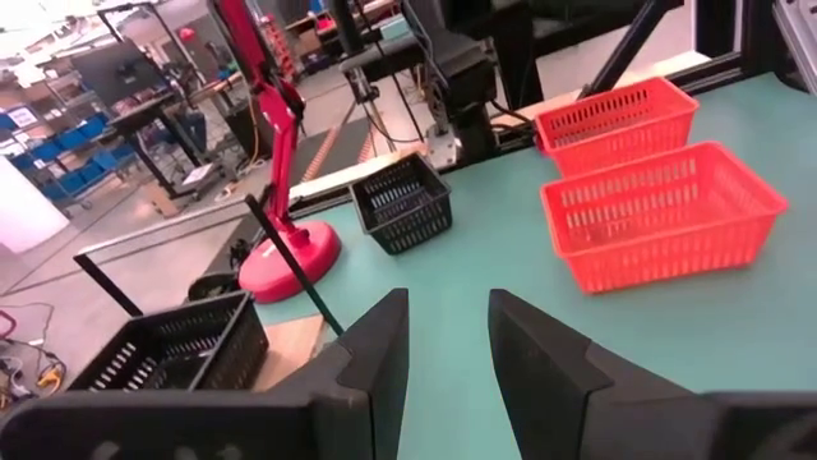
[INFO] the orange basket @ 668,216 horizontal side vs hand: right
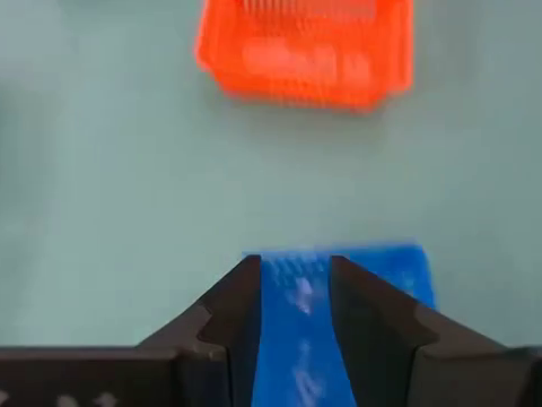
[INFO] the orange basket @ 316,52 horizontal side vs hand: right
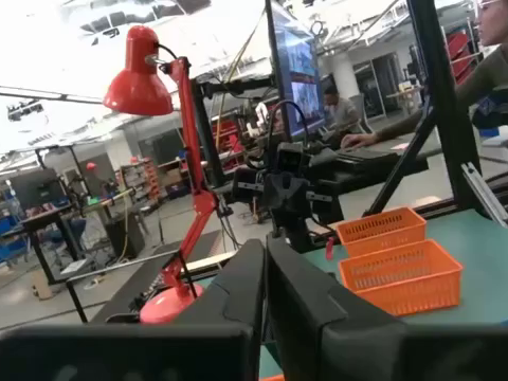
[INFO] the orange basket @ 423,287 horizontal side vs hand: right
